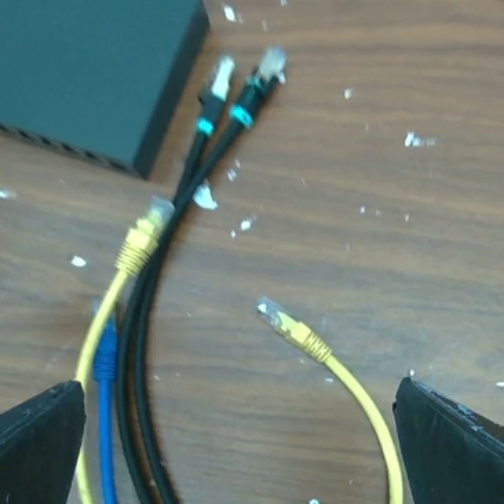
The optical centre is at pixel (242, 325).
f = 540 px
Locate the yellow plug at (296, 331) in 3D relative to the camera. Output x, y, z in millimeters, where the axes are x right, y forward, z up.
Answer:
[27, 269, -3]
